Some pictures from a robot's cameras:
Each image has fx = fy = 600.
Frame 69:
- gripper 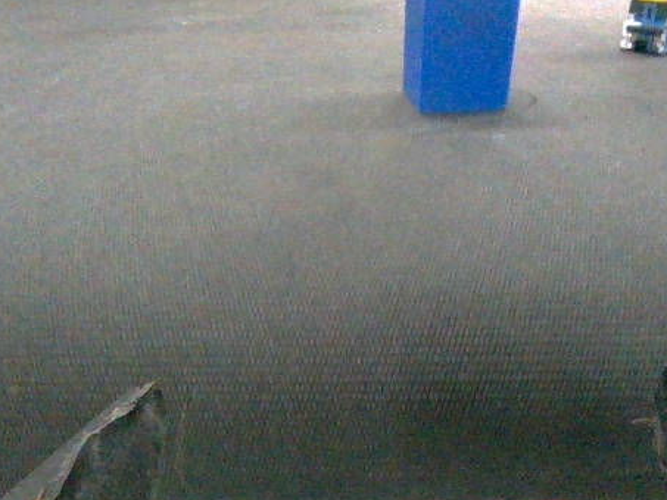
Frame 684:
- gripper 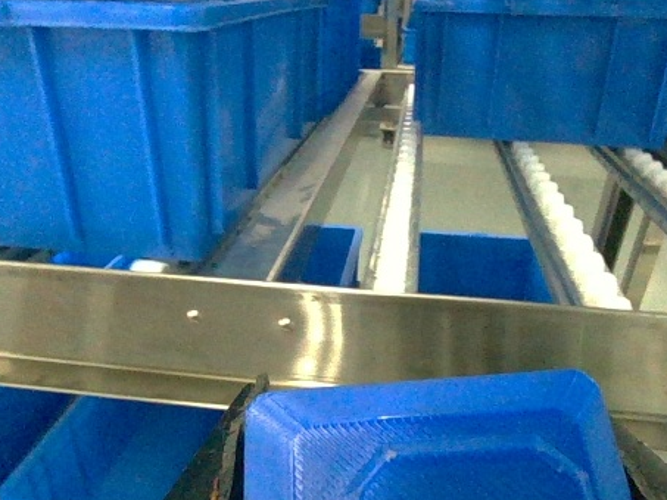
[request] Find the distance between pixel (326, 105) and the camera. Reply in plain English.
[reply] The depth of pixel (326, 105) is 80.6 cm.
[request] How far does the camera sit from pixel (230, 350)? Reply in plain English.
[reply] From where the picture was taken, pixel (230, 350) is about 37.4 cm away.
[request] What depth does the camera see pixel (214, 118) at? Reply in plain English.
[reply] Seen from the camera, pixel (214, 118) lies at a depth of 40.3 cm.
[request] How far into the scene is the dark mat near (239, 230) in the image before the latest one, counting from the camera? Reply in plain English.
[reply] Relative to the camera, the dark mat near (239, 230) in the image before the latest one sits at a depth of 20.3 cm.
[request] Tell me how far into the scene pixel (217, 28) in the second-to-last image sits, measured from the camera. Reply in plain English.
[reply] Pixel (217, 28) in the second-to-last image appears at a camera distance of 55.0 cm.
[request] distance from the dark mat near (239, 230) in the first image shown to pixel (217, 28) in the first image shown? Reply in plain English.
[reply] The direct distance between the dark mat near (239, 230) in the first image shown and pixel (217, 28) in the first image shown works out to 40.4 cm.
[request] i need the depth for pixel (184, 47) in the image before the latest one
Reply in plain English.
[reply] The camera's distance to pixel (184, 47) in the image before the latest one comes out to 47.5 cm.
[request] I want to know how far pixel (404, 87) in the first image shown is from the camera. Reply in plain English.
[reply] The depth at pixel (404, 87) in the first image shown is 33.5 cm.
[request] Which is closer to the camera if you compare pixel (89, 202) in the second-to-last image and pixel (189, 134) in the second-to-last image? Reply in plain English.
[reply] Of the two, pixel (89, 202) in the second-to-last image and pixel (189, 134) in the second-to-last image, the one nearest the camera is pixel (89, 202) in the second-to-last image.
